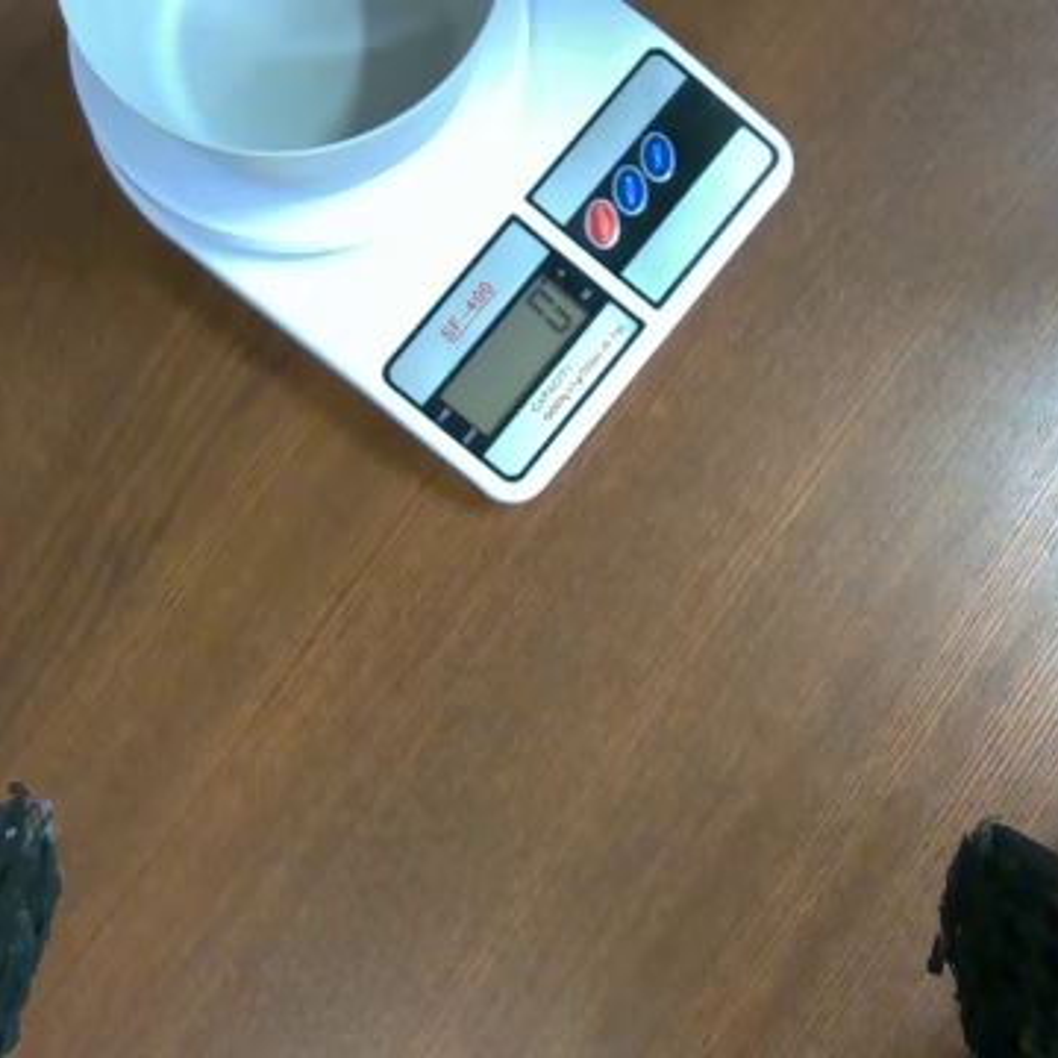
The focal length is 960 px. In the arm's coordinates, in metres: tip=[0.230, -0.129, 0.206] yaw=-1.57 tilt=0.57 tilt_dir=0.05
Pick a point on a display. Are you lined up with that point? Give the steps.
Display: pixel (545, 321)
Spot straight below the gripper: (534, 714)
Offset right in the image: about 0.002 m
Offset up in the image: about 0.124 m
Image right, in the arm's axes = (cos(yaw), sin(yaw)) = (cos(-1.57), sin(-1.57)) = (0.001, -1.000)
Image up, in the arm's axes = (-sin(yaw), cos(yaw)) = (1.000, 0.001)
Move = offset right * image right + offset up * image up = 0.002 * (0.001, -1.000) + 0.124 * (1.000, 0.001) = (0.124, -0.002) m
New position = tip + move = (0.230, -0.129) + (0.124, -0.002) = (0.354, -0.131) m
Length of the move = sqrt(0.124^2 + (-0.002)^2) = 0.124 m
Lined up (within 0.02 m)? 0.124 >= 0.02, so no
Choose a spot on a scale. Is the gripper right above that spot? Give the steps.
Scale: pixel (486, 277)
Spot straight below the gripper: (534, 714)
Offset right in the image: about -0.017 m
Offset up in the image: about 0.137 m
Image right, in the arm's axes = (cos(yaw), sin(yaw)) = (cos(-1.57), sin(-1.57)) = (0.001, -1.000)
Image up, in the arm's axes = (-sin(yaw), cos(yaw)) = (1.000, 0.001)
Move = offset right * image right + offset up * image up = -0.017 * (0.001, -1.000) + 0.137 * (1.000, 0.001) = (0.137, 0.017) m
New position = tip + move = (0.230, -0.129) + (0.137, 0.017) = (0.367, -0.112) m
Length of the move = sqrt(0.137^2 + 0.017^2) = 0.138 m
Lined up (within 0.02 m)? 0.138 >= 0.02, so no
